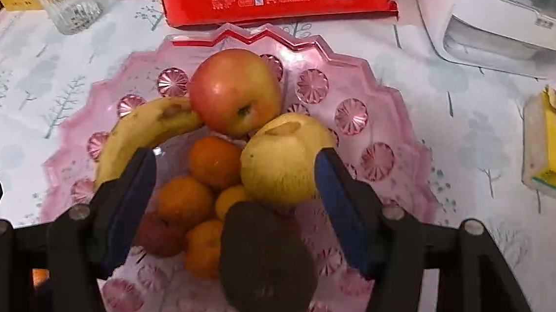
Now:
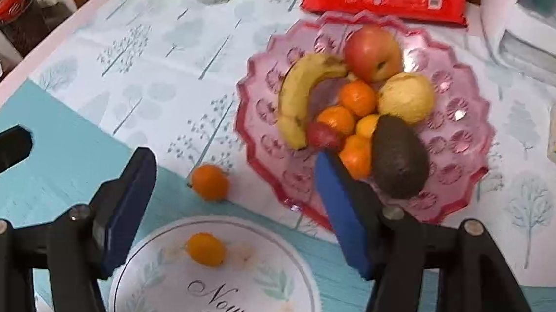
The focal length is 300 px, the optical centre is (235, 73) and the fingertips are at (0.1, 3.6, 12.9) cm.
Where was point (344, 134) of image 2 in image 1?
[192, 223]
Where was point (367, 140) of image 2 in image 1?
[219, 236]
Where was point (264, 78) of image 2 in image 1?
[85, 147]
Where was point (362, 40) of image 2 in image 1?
[210, 77]
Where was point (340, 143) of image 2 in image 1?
[178, 242]
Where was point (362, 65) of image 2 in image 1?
[213, 114]
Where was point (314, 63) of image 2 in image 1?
[142, 122]
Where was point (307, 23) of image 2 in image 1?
[143, 57]
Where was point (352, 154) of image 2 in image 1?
[199, 254]
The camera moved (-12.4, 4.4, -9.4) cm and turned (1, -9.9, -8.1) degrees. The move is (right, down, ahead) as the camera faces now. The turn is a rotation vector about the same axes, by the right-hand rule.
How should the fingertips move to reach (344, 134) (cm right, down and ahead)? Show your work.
Match in image 1: (192, 223)
Lens distortion: too large to triangulate
Estimated depth ≈ 29.1 cm
Right of the camera ≈ 11.3 cm
Down from the camera ≈ 6.3 cm
Offset = (right, down, depth) - fingertips = (11.3, 6.3, 29.1) - (0.1, 3.6, 12.9) = (11.2, 2.7, 16.2) cm
Would closing now pinch that exact spot? no
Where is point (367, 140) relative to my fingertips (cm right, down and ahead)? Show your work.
Match in image 1: (219, 236)
Lens distortion: too large to triangulate
Estimated depth ≈ 27.5 cm
Right of the camera ≈ 13.3 cm
Down from the camera ≈ 6.8 cm
Offset = (right, down, depth) - fingertips = (13.3, 6.8, 27.5) - (0.1, 3.6, 12.9) = (13.2, 3.2, 14.6) cm
Would closing now pinch that exact spot? no
